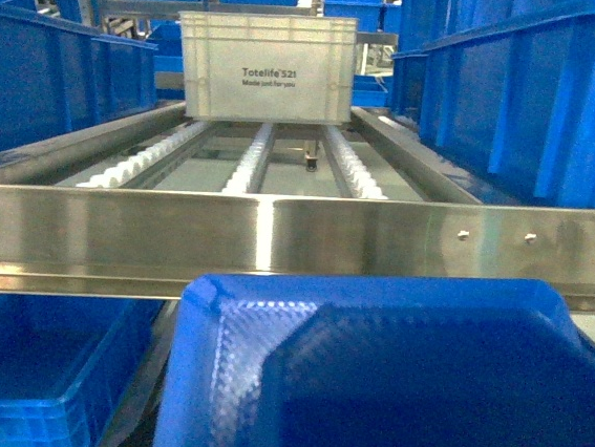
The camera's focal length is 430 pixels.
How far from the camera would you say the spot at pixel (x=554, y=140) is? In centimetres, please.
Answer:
35.6 cm
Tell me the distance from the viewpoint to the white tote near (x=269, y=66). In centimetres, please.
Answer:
94.3 cm
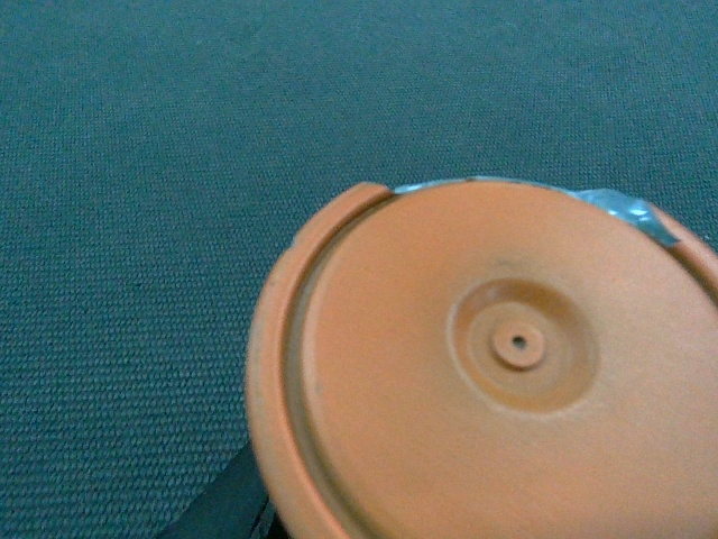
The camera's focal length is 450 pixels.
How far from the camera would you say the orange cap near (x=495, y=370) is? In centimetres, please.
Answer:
6.2 cm
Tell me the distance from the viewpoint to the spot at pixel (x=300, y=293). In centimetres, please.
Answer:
6.5 cm
